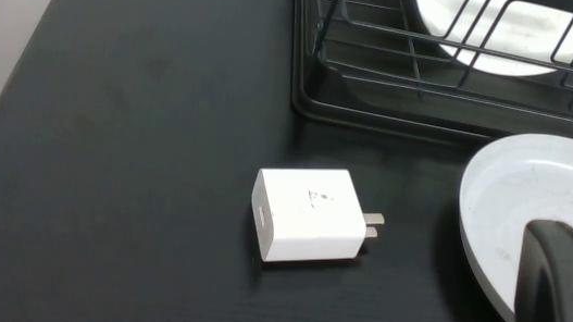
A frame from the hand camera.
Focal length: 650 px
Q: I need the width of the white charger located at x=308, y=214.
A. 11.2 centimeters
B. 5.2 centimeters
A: B
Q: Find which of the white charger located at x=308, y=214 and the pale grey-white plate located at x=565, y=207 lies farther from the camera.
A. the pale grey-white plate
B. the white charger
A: A
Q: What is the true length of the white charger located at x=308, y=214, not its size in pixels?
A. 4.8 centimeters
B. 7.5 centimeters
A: B
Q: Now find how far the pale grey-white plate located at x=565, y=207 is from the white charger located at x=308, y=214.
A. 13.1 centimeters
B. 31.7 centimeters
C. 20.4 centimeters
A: C
